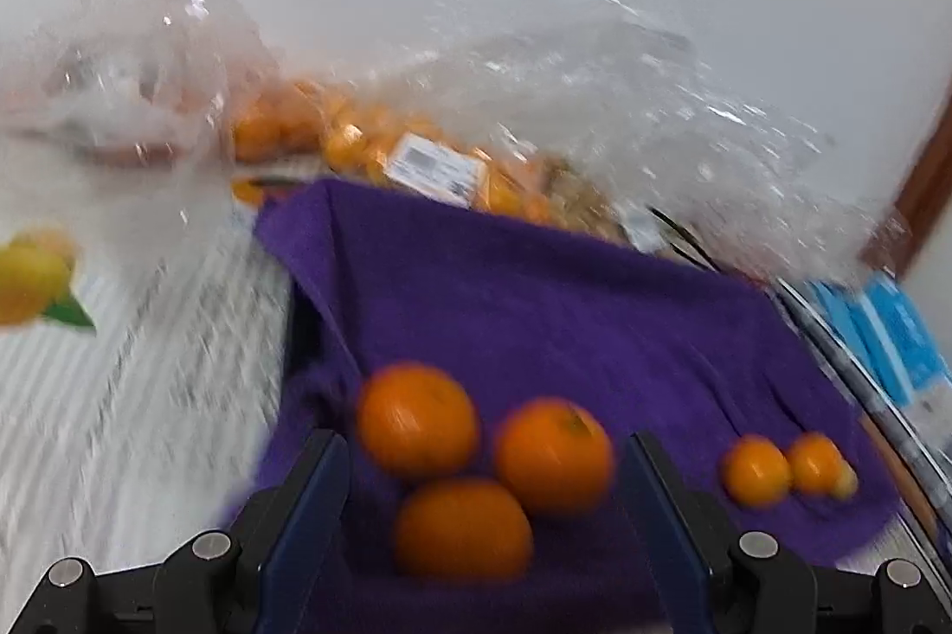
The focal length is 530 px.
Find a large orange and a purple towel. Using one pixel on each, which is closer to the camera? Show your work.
Large orange: pixel (418, 423), depth: about 16.8 cm
Purple towel: pixel (683, 353), depth: about 31.4 cm
Depths: 16.8 < 31.4
Closer: large orange
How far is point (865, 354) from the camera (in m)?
0.390
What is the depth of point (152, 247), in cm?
22.0
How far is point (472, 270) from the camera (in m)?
0.288
